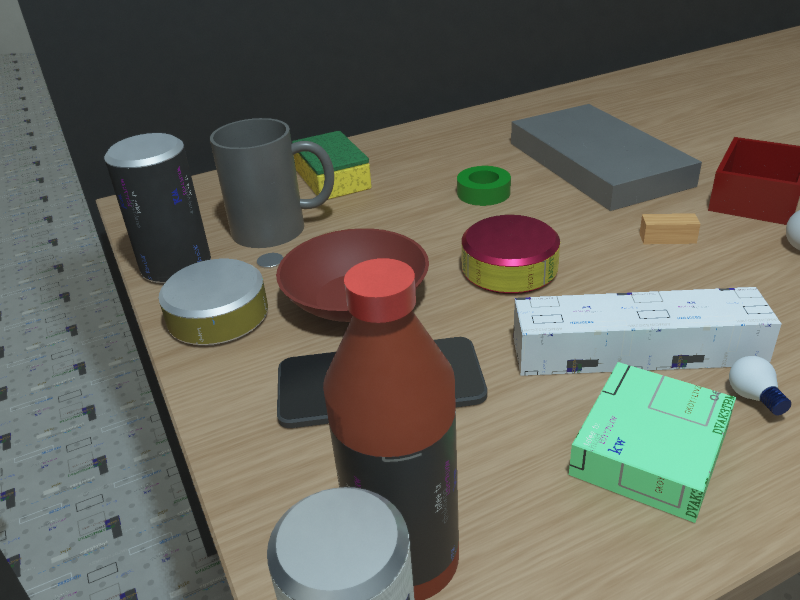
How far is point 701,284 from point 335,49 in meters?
0.535

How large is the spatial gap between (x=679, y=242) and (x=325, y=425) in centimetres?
37.6

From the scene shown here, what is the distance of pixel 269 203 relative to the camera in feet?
2.267

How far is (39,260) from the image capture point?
6.980 ft

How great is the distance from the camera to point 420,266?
622 mm

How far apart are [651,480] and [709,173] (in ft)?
1.553

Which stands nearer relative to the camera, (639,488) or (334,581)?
(334,581)

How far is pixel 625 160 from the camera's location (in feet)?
2.491

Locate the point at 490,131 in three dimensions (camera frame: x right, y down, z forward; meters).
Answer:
(0.113, -0.211, 0.919)

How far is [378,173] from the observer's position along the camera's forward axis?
2.751 feet

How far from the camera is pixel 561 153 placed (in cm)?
78.5

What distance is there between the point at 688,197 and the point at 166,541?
1.032 meters

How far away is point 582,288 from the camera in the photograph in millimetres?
626

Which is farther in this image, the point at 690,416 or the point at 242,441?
the point at 242,441

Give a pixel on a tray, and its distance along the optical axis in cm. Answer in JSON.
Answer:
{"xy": [756, 190], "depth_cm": 68.7}

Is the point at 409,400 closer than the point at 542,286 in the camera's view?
Yes

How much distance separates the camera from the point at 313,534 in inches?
10.73

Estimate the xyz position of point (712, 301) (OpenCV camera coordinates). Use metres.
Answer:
(0.227, 0.001, 0.534)
